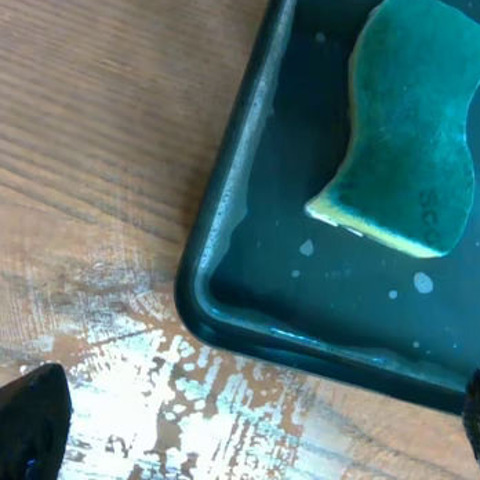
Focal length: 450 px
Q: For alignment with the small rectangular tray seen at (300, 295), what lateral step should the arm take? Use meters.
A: right by 0.016 meters
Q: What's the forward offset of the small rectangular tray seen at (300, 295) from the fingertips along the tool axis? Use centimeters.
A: approximately 11.6 centimeters
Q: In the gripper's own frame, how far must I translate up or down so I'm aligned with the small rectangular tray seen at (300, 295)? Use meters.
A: down by 0.054 meters
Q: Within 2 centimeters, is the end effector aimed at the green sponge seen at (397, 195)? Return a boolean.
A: false
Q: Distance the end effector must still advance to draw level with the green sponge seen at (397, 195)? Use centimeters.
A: approximately 12.3 centimeters
